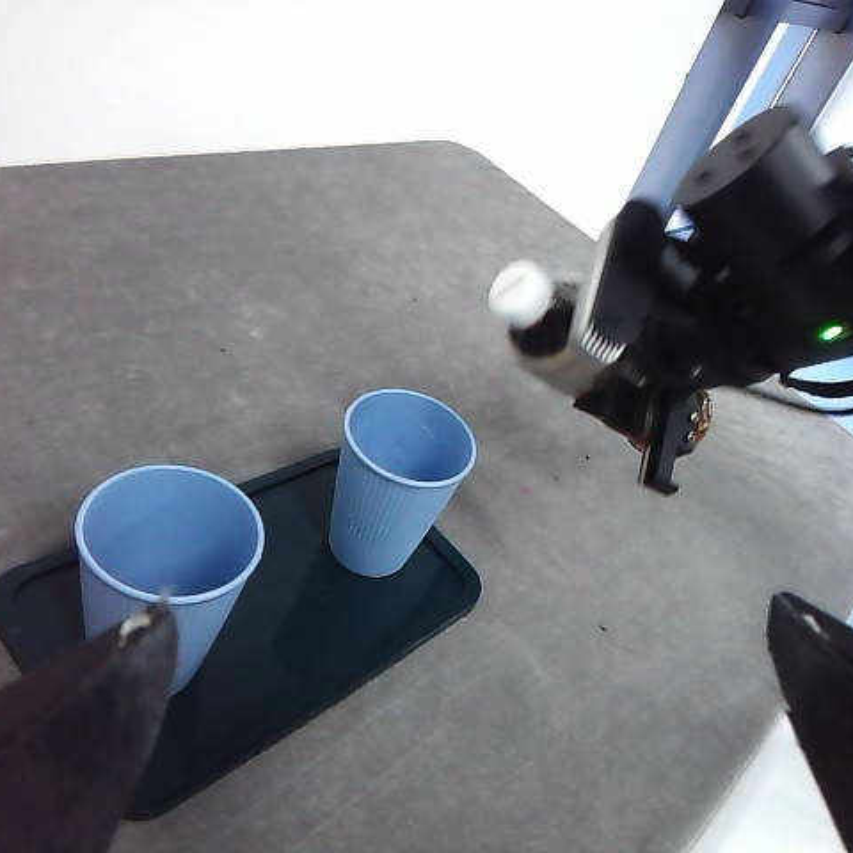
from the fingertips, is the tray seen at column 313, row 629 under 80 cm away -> yes
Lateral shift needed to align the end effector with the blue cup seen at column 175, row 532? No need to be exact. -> 16 cm to the left
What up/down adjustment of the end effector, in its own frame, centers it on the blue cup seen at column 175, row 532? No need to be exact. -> 13 cm down
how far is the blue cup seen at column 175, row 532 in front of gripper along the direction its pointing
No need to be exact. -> 27 cm
